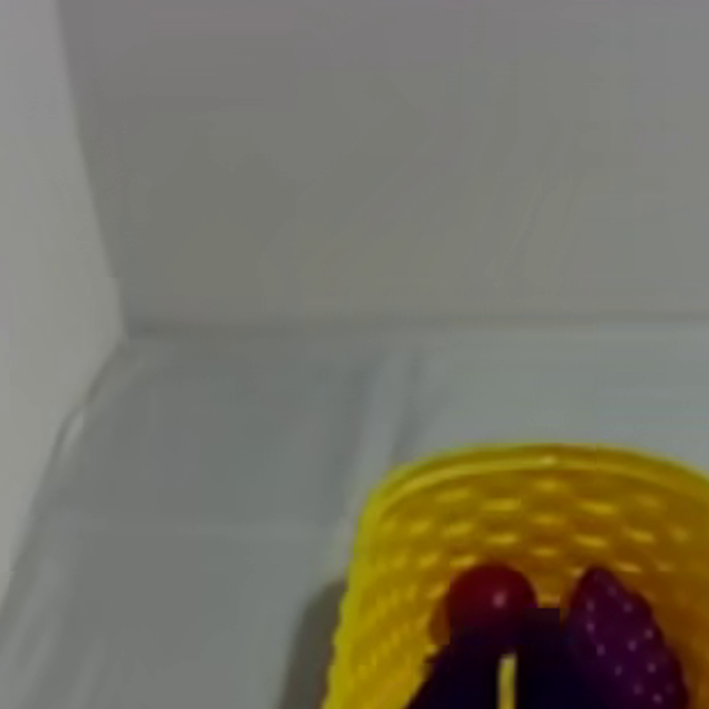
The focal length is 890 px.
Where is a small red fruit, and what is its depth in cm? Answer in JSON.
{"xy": [489, 600], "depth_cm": 46.6}
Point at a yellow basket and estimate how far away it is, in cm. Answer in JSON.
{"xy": [554, 510], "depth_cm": 47.0}
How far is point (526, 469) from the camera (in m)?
0.46
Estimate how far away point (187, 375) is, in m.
0.69
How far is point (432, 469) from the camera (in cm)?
45.1
